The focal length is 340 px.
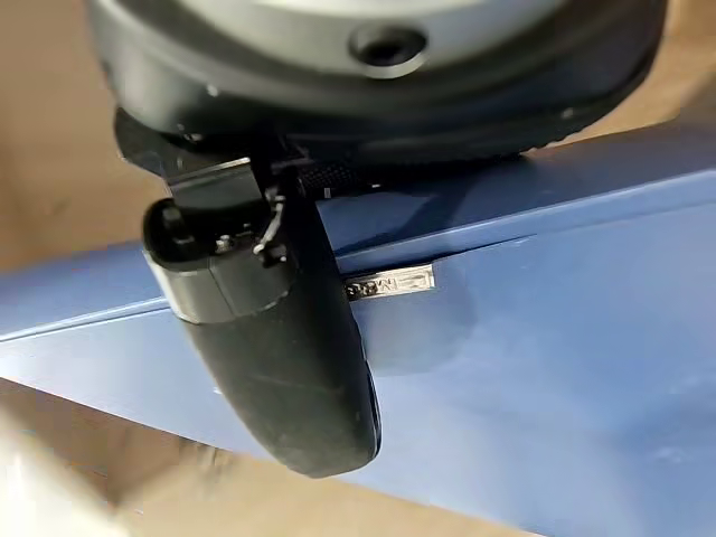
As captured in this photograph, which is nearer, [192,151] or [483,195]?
[192,151]

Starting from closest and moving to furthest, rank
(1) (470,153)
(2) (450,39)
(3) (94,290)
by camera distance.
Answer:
(2) (450,39), (1) (470,153), (3) (94,290)

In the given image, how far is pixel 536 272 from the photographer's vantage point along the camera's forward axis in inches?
3.86

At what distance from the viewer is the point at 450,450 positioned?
0.151 m

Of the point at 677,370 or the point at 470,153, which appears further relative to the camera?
the point at 677,370

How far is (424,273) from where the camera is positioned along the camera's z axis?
0.092 metres

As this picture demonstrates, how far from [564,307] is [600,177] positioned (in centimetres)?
3.9

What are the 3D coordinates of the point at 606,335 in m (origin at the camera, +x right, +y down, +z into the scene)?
(0.084, 0.018, 0.111)

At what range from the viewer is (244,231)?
6.0 centimetres

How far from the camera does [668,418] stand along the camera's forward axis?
5.27 inches

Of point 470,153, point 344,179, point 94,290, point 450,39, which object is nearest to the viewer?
point 450,39

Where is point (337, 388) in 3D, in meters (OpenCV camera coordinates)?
(-0.004, 0.025, 0.076)

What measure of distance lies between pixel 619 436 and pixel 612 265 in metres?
0.094

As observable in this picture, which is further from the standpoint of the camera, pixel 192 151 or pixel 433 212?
pixel 433 212

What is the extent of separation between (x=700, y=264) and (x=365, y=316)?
0.098 metres

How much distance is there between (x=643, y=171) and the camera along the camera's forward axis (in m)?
0.091

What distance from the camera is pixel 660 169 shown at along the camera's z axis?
90 mm

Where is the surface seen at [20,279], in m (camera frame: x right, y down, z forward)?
(-0.118, -0.001, 0.117)

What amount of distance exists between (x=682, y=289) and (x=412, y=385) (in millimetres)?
89

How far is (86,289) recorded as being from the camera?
114mm

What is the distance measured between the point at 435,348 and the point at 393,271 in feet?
0.126

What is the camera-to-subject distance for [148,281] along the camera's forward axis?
0.112 m

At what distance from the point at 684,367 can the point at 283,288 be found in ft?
0.469
